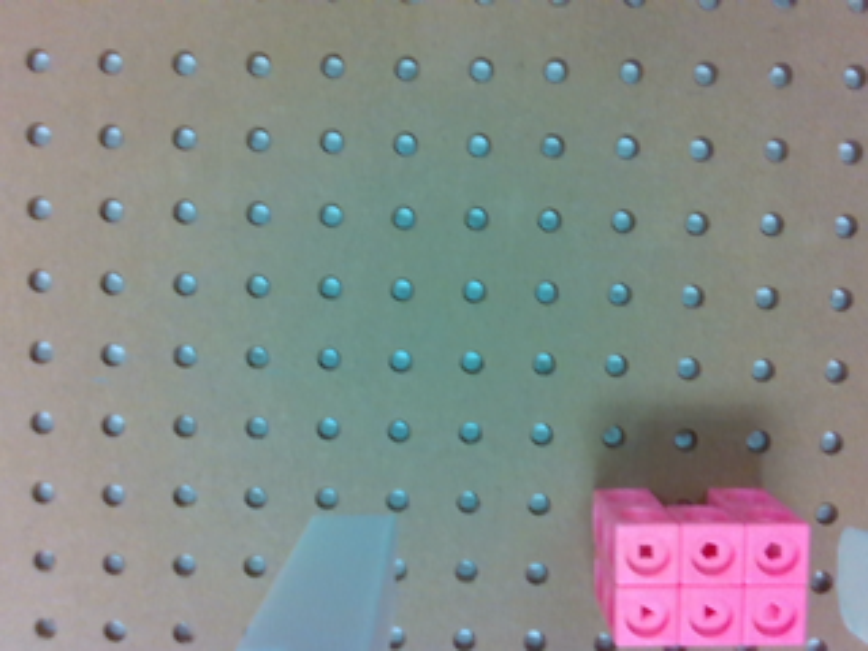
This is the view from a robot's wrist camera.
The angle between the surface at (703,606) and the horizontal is 16°.
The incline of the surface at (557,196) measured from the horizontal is 0°.
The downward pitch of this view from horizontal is 85°.
